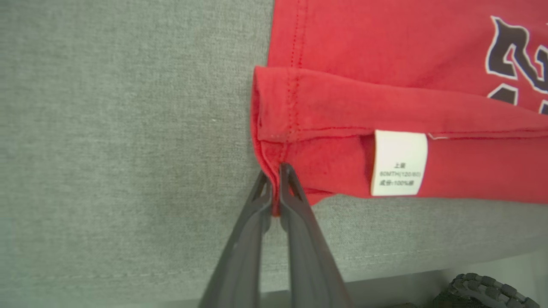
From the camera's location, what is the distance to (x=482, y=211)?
128 millimetres

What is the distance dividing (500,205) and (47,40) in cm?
26.9

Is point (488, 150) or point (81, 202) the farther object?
point (488, 150)

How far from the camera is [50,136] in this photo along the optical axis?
82 millimetres

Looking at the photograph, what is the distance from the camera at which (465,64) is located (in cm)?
11.7

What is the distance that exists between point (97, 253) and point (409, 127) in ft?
0.506

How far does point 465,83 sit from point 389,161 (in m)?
0.077

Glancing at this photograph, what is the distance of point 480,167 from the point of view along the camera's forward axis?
4.20 inches

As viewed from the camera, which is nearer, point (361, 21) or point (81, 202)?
point (81, 202)

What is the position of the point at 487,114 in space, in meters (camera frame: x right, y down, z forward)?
(0.112, -0.017, 0.103)

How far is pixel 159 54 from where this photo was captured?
9.1 centimetres

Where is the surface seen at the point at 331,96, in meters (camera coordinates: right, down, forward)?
(0.026, -0.023, 0.093)

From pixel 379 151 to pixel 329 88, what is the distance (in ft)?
0.118

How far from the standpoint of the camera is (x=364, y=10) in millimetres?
109

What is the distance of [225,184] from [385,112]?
0.081 meters

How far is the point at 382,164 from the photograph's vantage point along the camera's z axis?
0.307ft

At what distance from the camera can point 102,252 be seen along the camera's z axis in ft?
0.295

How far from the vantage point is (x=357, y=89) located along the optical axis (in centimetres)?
9.5

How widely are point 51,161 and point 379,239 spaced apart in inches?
6.44

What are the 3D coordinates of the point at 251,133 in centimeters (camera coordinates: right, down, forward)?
(-0.9, -0.6, 9.7)
